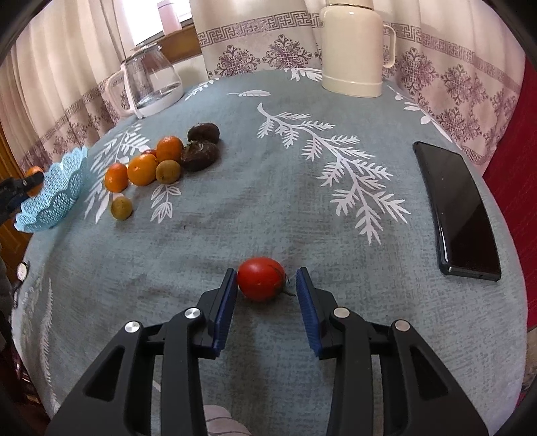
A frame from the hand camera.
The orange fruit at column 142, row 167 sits 0.202 metres from the camera.
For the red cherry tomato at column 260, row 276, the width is 0.027 metres.
